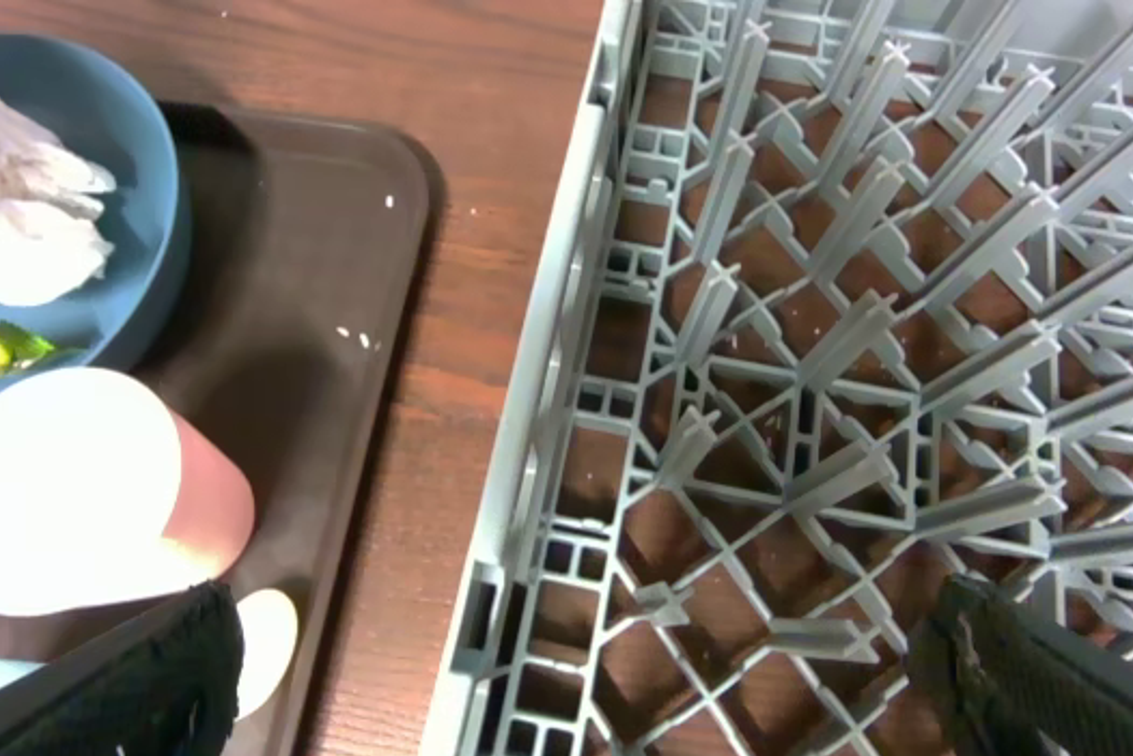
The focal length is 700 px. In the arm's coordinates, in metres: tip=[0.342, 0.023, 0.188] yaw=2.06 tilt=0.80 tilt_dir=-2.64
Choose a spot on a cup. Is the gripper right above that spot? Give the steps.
Cup: at (87, 509)
Going straight down, the gripper lands at: (575, 652)
Gap right in the picture ≈ -0.147 m
Gap up in the picture ≈ 0.037 m
Picture right, in the arm's axes = (cos(yaw), sin(yaw)) = (cos(2.06), sin(2.06)) = (-0.470, 0.883)
Picture up, in the arm's axes = (-sin(yaw), cos(yaw)) = (-0.883, -0.470)
Move = gap right × picture right + gap up × picture up = -0.147 × (-0.470, 0.883) + 0.037 × (-0.883, -0.470) = (0.036, -0.147) m
Goal = tip + move = (0.342, 0.023) + (0.036, -0.147) = (0.378, -0.124) m
Distance to move = √(0.036² + (-0.147)²) = 0.151 m
Lined up (within 0.02 m)? 0.151 ≥ 0.02, so no
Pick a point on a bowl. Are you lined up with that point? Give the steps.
Bowl: at (52, 76)
Going straight down, the gripper lands at: (575, 652)
Gap right in the picture ≈ -0.246 m
Gap up in the picture ≈ 0.247 m
Picture right, in the arm's axes = (cos(yaw), sin(yaw)) = (cos(2.06), sin(2.06)) = (-0.470, 0.883)
Picture up, in the arm's axes = (-sin(yaw), cos(yaw)) = (-0.883, -0.470)
Move = gap right × picture right + gap up × picture up = -0.246 × (-0.470, 0.883) + 0.247 × (-0.883, -0.470) = (-0.102, -0.333) m
Goal = tip + move = (0.342, 0.023) + (-0.102, -0.333) = (0.240, -0.310) m
Distance to move = √((-0.102)² + (-0.333)²) = 0.348 m
Lined up (within 0.02 m)? 0.348 ≥ 0.02, so no
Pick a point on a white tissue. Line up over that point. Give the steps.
White tissue: at (9, 255)
Going straight down, the gripper lands at: (575, 652)
Gap right in the picture ≈ -0.239 m
Gap up in the picture ≈ 0.152 m
Picture right, in the arm's axes = (cos(yaw), sin(yaw)) = (cos(2.06), sin(2.06)) = (-0.470, 0.883)
Picture up, in the arm's axes = (-sin(yaw), cos(yaw)) = (-0.883, -0.470)
Move = gap right × picture right + gap up × picture up = -0.239 × (-0.470, 0.883) + 0.152 × (-0.883, -0.470) = (-0.022, -0.282) m
Goal = tip + move = (0.342, 0.023) + (-0.022, -0.282) = (0.320, -0.259) m
Distance to move = √((-0.022)² + (-0.282)²) = 0.283 m
Lined up already (within 0.02 m)? 0.283 ≥ 0.02, so no
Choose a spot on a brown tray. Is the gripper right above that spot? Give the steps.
Brown tray: at (306, 250)
Going straight down, the gripper lands at: (575, 652)
Gap right in the picture ≈ -0.130 m
Gap up in the picture ≈ 0.179 m
Picture right, in the arm's axes = (cos(yaw), sin(yaw)) = (cos(2.06), sin(2.06)) = (-0.470, 0.883)
Picture up, in the arm's axes = (-sin(yaw), cos(yaw)) = (-0.883, -0.470)
Move = gap right × picture right + gap up × picture up = -0.130 × (-0.470, 0.883) + 0.179 × (-0.883, -0.470) = (-0.097, -0.199) m
Goal = tip + move = (0.342, 0.023) + (-0.097, -0.199) = (0.245, -0.176) m
Distance to move = √((-0.097)² + (-0.199)²) = 0.221 m
Lined up (within 0.02 m)? 0.221 ≥ 0.02, so no
